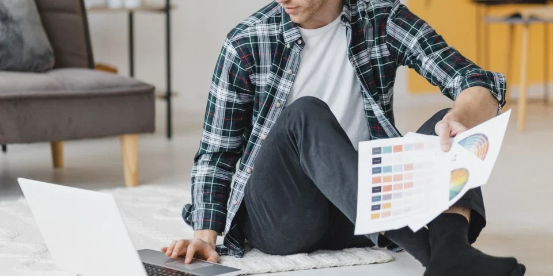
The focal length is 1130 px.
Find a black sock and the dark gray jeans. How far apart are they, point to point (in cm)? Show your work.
Black sock: at (412, 242), depth ≈ 305.9 cm
Dark gray jeans: at (315, 184), depth ≈ 327.0 cm
Difference in the image plane ≈ 29.6 cm
Depth difference = 327.0 - 305.9 = 21.1 cm
Distance = √(difference in the image plane² + depth difference²) = √(29.6² + 21.1²) = 36.4 cm
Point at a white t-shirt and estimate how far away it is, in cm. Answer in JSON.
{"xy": [332, 79], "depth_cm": 343.9}
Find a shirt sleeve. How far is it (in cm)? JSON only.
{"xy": [220, 142], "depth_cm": 341.2}
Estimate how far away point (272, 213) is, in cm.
335.9
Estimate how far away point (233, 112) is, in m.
3.416
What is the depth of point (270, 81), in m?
3.377
